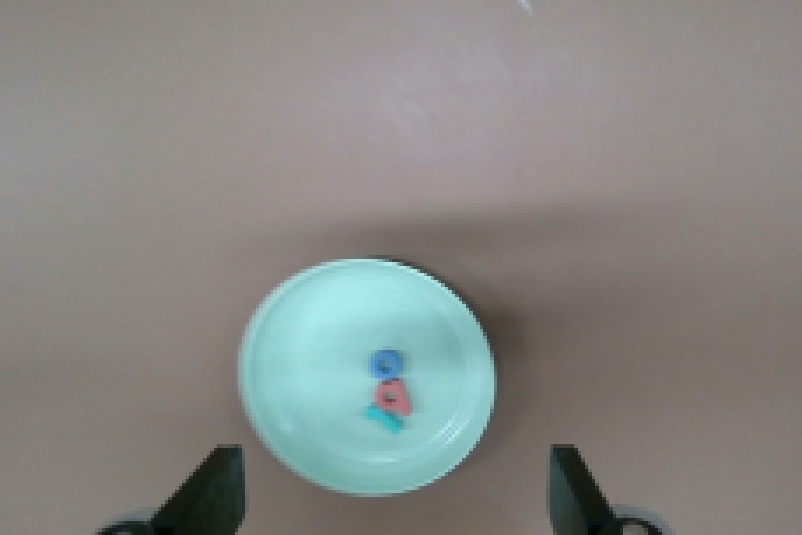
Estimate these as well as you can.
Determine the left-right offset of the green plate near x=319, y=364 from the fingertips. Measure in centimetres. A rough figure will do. left by 8 centimetres
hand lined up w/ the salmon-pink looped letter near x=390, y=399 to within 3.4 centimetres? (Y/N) N
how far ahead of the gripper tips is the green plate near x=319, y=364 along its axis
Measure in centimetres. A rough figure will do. 26 centimetres
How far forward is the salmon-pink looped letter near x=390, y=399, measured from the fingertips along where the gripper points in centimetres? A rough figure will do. 26 centimetres
